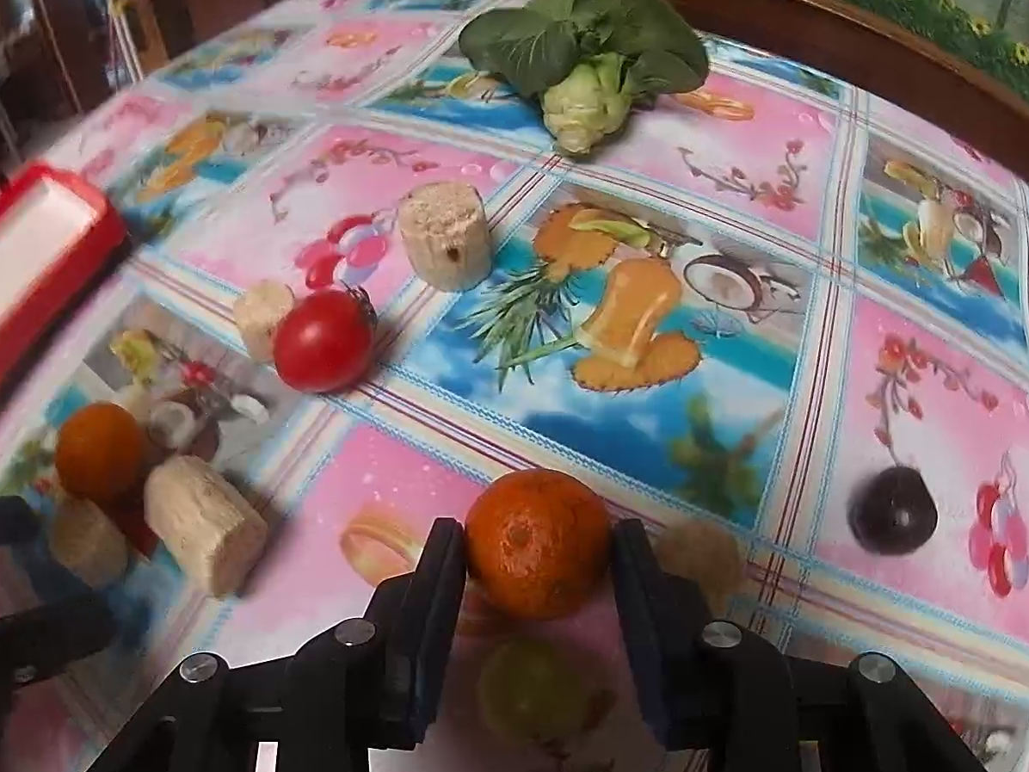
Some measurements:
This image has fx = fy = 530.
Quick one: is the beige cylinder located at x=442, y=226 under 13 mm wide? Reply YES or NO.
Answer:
NO.
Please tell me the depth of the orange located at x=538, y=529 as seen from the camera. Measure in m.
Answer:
Looks like 0.111 m.
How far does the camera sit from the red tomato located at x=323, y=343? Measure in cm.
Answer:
It's about 14.6 cm away.
